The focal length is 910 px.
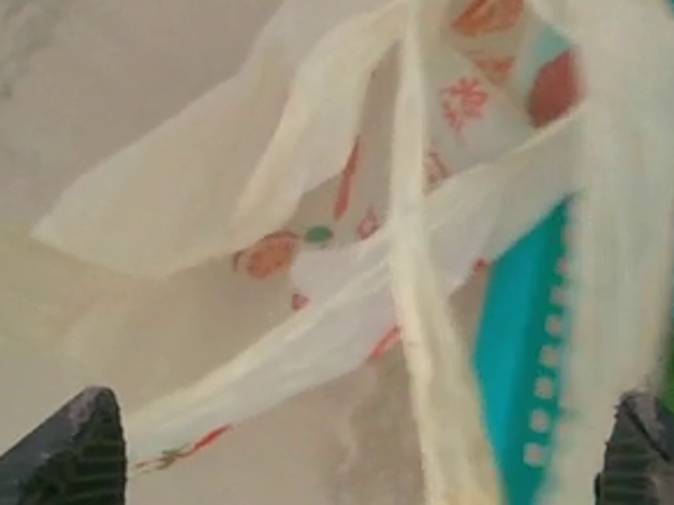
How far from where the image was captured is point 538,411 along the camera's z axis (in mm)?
299

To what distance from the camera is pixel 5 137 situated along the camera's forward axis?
2.307 feet

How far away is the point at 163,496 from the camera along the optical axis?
48.6 cm

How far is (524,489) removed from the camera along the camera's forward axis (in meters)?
0.292

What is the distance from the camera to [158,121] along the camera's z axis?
0.609 m

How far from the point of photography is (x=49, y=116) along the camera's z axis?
682mm

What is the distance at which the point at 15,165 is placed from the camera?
680 mm
